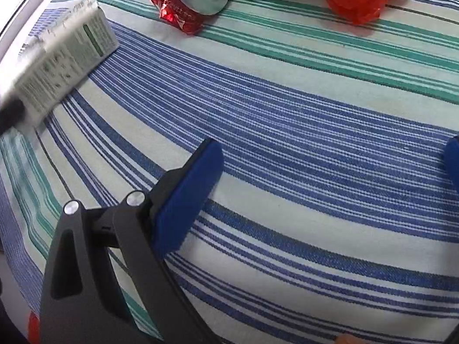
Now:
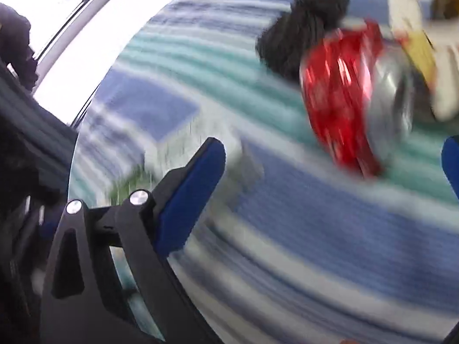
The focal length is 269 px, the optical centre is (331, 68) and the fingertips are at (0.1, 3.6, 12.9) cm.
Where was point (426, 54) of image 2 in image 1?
out of view
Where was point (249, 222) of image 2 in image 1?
[96, 82]
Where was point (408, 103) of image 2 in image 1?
out of view
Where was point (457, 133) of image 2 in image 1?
[284, 0]
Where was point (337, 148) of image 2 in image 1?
[163, 7]
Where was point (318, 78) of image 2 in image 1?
out of view
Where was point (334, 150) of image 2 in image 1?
[161, 10]
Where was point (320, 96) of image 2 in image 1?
out of view
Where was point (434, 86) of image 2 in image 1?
out of view
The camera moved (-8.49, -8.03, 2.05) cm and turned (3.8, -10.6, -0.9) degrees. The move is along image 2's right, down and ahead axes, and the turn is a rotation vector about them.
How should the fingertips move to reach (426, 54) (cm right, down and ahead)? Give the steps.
Match in image 1: out of view, so can't triangulate
Depth by eye ~ 15.1 cm
Right of the camera ~ 5.6 cm
Down from the camera ~ -0.8 cm
Offset = (right, down, depth) - fingertips = (5.6, -0.8, 15.1) - (0.1, 3.6, 12.9) = (5.5, -4.4, 2.2) cm
Is that point where the fingertips would close? no
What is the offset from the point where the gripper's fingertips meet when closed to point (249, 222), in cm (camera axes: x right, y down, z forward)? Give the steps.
Match in image 1: (96, 82)
Lens distortion: too large to triangulate
Depth by eye ~ 14.3 cm
Right of the camera ~ -5.1 cm
Down from the camera ~ 9.6 cm
Offset = (right, down, depth) - fingertips = (-5.1, 9.6, 14.3) - (0.1, 3.6, 12.9) = (-5.2, 6.0, 1.4) cm
Is that point where the fingertips would close? no
